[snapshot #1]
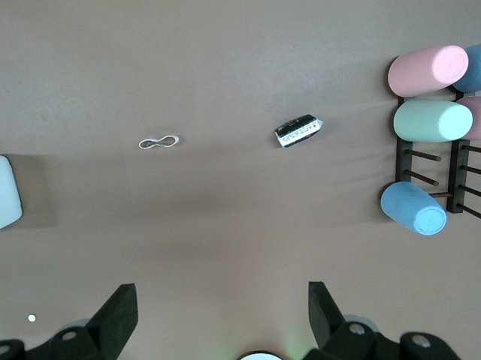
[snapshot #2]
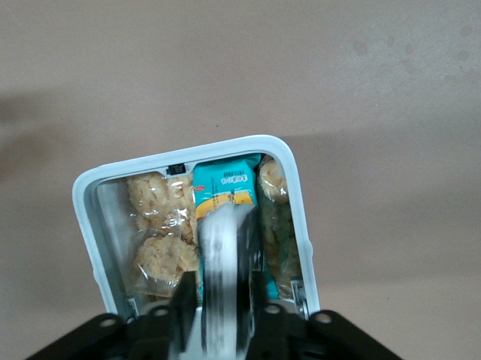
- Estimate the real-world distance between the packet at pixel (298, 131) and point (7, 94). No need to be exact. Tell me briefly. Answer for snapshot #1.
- It comes to 0.55 metres.
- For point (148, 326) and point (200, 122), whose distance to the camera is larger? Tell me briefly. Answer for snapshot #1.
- Point (148, 326), it's more distant.
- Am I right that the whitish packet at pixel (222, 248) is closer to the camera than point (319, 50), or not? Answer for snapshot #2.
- Yes
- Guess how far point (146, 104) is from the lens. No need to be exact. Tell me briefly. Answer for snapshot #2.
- 0.29 metres or so.
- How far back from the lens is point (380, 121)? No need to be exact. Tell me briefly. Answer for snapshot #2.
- Point (380, 121) sits about 0.27 metres away.
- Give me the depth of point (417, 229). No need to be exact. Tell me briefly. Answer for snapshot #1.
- 0.47 metres from the camera.
